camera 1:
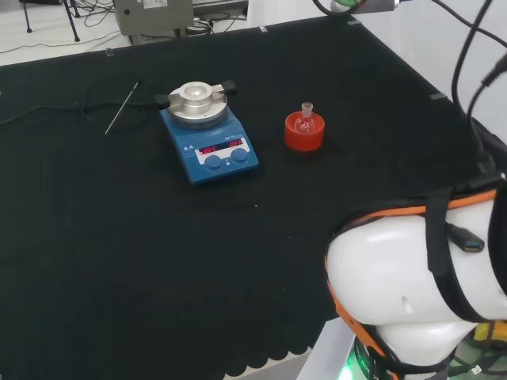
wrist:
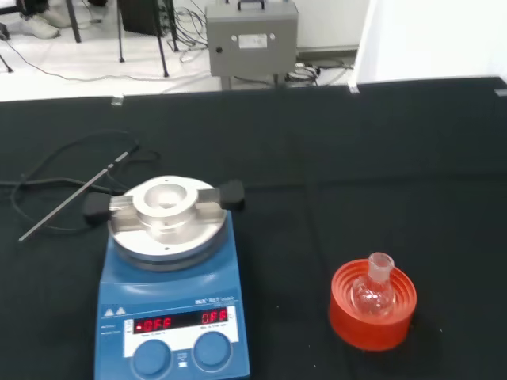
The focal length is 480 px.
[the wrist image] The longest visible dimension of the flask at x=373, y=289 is 2.8 inches.
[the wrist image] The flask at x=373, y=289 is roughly 1.7 inches across.
